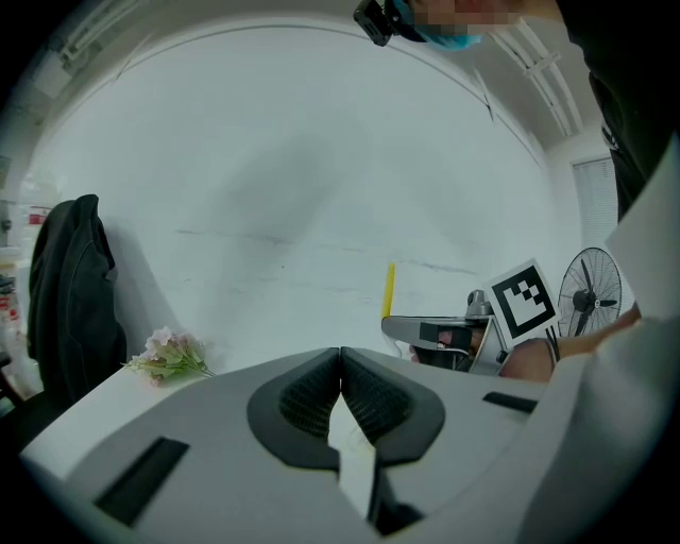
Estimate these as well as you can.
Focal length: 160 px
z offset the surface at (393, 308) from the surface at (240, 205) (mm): 112
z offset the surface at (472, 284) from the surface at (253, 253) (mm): 163
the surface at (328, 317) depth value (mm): 443
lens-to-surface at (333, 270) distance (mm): 434
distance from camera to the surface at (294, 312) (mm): 424
